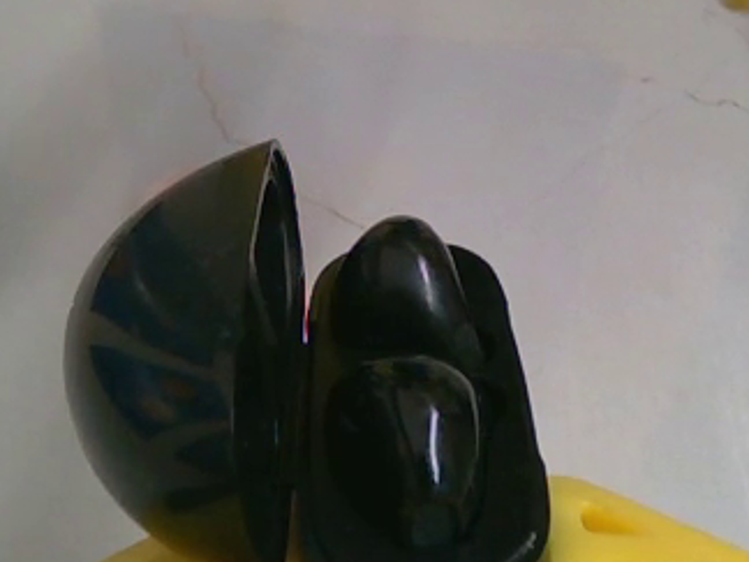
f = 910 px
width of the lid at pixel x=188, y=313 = 2.0 cm
